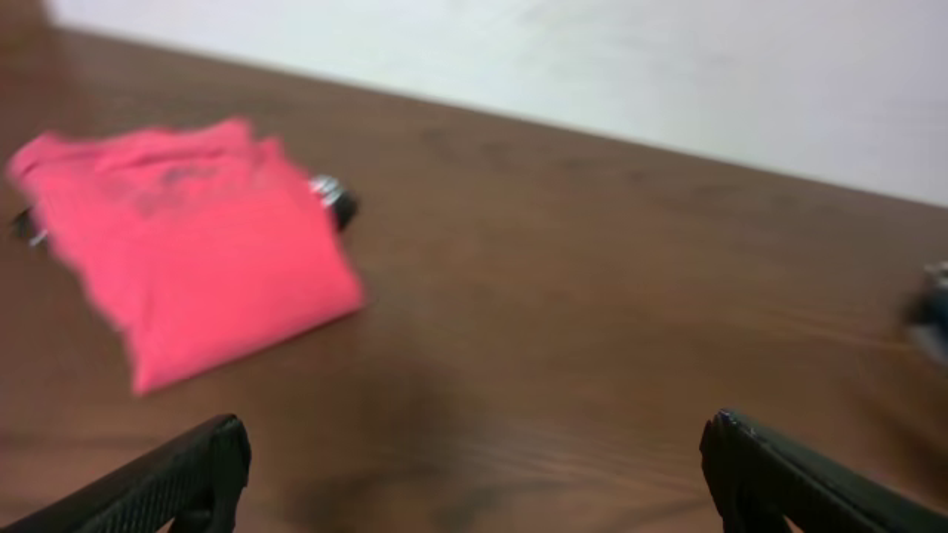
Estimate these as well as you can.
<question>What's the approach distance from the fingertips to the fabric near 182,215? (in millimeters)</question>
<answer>278</answer>
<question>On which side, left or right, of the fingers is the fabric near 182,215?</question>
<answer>left</answer>
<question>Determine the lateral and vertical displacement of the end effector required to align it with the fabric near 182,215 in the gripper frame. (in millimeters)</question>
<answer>left: 228 and down: 54</answer>
